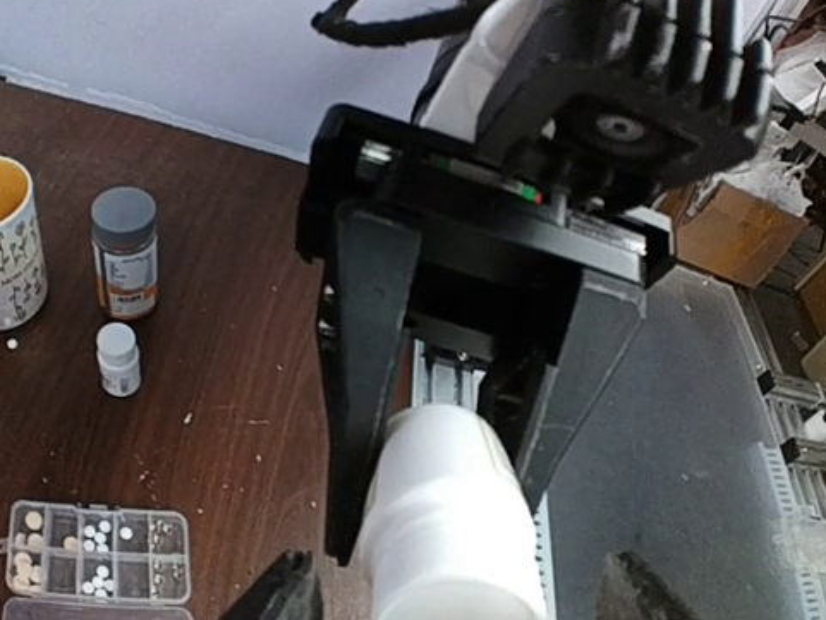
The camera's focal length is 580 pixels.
**How big is the sideways gap from the hand to the small white bottle at (x=117, y=344), and which way?**
247 mm to the left

**How far in front of the tool tip does the small white bottle at (x=117, y=344) sit along the gripper's axis, ignoring sideways offset?**
252 mm

